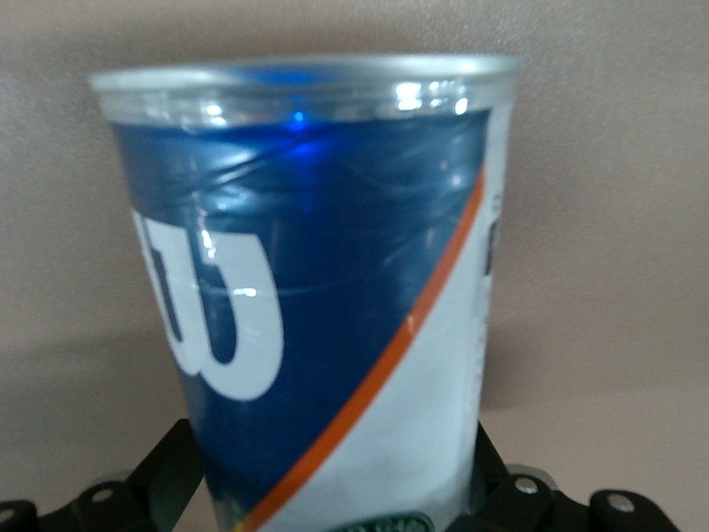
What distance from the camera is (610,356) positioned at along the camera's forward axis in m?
0.15

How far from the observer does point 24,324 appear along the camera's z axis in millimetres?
145

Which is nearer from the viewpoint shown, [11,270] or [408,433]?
[408,433]

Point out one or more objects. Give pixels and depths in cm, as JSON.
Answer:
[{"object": "can", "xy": [331, 298], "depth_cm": 8.3}]

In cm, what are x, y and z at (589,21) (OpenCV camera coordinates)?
(6.0, -6.3, 10.9)

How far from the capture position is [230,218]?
0.08 meters

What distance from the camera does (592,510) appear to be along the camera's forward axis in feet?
0.32

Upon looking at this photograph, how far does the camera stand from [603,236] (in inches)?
5.26

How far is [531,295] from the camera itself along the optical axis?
5.59 inches

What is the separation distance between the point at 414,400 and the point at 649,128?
0.10m

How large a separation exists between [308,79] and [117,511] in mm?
103

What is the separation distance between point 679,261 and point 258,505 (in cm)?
14.4

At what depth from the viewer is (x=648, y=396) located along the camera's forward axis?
0.16 meters

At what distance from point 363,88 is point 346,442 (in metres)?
0.07

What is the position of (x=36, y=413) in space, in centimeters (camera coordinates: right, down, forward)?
(-12.2, 5.6, 16.2)

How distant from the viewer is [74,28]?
0.355 feet

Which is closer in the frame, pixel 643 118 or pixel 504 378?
pixel 643 118

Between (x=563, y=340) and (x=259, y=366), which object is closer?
(x=259, y=366)
